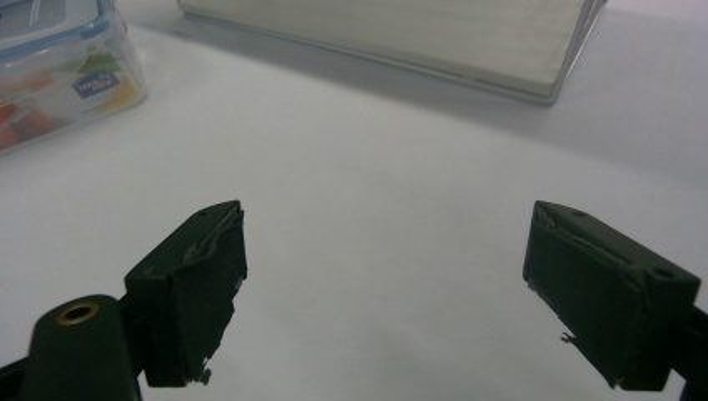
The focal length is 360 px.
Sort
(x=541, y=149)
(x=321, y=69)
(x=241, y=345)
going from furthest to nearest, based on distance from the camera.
(x=321, y=69)
(x=541, y=149)
(x=241, y=345)

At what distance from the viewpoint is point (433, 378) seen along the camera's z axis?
0.154m

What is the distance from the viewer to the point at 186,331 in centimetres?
6.7

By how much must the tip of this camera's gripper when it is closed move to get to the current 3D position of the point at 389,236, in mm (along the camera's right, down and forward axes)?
(11, 13, 86)

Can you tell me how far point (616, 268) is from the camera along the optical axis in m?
0.066

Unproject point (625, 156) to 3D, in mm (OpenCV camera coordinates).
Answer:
(159, -26, 211)

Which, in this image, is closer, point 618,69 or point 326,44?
point 618,69

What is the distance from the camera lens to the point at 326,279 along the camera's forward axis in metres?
0.187

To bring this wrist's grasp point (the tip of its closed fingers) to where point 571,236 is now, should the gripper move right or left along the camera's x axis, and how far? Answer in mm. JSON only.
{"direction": "right", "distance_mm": 38}

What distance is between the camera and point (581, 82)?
0.837 feet

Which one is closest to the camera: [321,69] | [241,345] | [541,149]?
[241,345]

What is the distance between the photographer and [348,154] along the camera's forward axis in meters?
0.239

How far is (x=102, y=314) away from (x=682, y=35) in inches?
15.26

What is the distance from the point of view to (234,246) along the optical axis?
0.286ft

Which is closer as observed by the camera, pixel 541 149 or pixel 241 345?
pixel 241 345

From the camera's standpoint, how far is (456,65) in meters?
0.262

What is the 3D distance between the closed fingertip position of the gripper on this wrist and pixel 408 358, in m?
0.081

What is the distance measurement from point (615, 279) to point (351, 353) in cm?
12.2

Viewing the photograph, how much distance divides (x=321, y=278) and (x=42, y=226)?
189 mm

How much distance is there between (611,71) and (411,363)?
0.822 ft

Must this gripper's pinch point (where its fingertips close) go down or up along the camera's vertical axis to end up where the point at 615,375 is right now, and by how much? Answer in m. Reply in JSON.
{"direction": "down", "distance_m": 0.026}

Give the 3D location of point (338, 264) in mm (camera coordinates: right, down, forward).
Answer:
(-8, 34, 192)

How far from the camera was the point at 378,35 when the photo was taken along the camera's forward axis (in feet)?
0.997

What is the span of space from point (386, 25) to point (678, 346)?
30.8 cm

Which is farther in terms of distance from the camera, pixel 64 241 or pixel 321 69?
pixel 321 69

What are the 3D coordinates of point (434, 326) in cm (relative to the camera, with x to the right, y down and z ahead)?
(3.8, 5.8, 16.7)

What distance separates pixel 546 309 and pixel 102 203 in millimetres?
268
